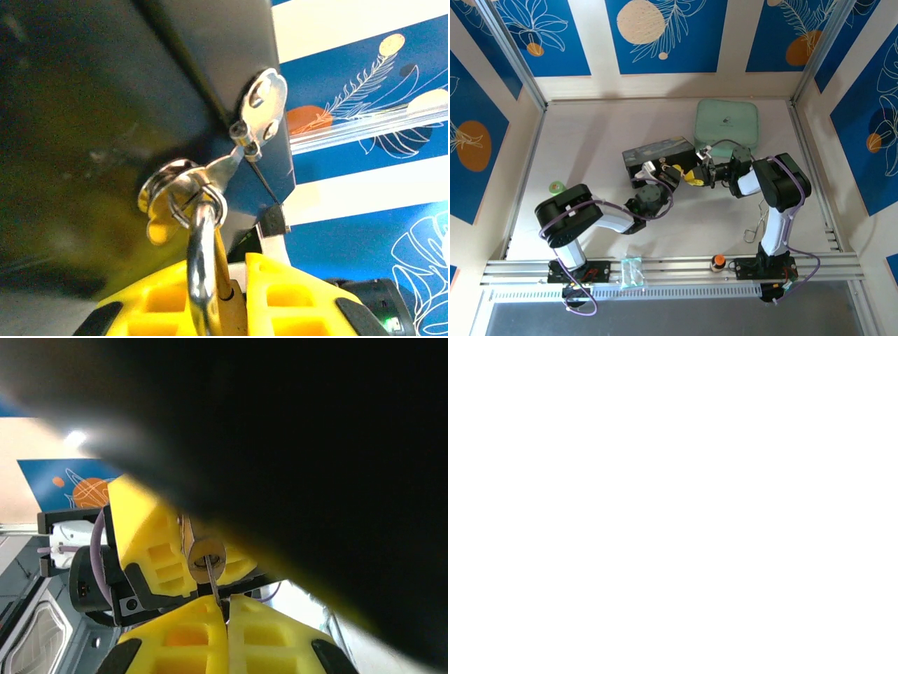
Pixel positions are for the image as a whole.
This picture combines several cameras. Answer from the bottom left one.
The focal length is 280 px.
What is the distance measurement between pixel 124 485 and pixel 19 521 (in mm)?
940

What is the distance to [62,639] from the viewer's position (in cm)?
240.3

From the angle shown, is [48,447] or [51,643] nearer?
[48,447]

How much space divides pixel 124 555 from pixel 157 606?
4.2 centimetres

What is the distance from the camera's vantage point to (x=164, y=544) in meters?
0.098

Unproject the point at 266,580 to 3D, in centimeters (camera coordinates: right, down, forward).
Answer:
(2.4, 4.0, 14.7)

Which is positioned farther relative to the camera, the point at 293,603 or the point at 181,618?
the point at 293,603

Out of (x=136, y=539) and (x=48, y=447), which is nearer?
(x=136, y=539)

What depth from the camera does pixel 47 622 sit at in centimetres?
224.7

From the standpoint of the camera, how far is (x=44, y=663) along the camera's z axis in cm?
221.1

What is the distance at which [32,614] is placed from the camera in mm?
2102

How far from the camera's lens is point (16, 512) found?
2.663 feet

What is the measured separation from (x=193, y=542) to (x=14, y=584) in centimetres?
260.4

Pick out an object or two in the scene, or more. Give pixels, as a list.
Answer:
- key (212, 583)

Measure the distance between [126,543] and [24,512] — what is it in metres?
0.905

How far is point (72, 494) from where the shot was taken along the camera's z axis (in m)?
0.751

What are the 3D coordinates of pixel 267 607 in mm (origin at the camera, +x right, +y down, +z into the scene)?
(13, 29, 78)

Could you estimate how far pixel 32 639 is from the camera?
6.856 feet
